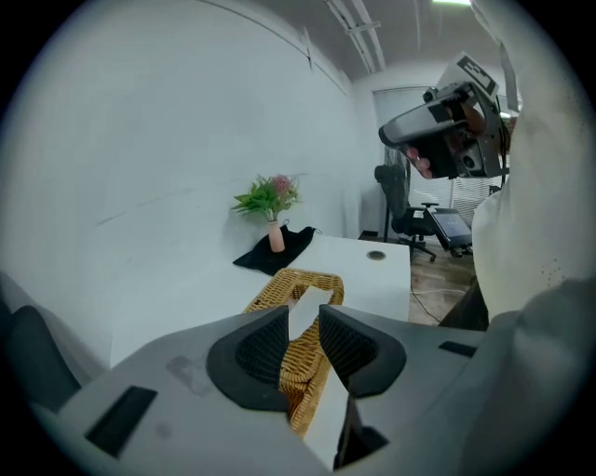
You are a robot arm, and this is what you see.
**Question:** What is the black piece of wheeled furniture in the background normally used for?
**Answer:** Sitting at a desk

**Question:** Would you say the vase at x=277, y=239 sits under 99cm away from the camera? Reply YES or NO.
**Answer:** YES.

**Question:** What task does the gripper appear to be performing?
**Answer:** Handling a white object at a wicker basket

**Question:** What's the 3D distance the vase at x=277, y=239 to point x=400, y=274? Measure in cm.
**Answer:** About 45.2cm.

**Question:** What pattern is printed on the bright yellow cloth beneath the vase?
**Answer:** The cloth is black, not yellow.

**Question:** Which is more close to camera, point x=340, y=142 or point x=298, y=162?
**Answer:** Point x=298, y=162.

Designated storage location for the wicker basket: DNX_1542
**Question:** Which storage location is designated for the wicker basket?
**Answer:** The designated storage location for the wicker basket is DNX_1542.

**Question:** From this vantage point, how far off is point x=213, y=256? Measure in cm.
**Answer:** About 47.6cm.

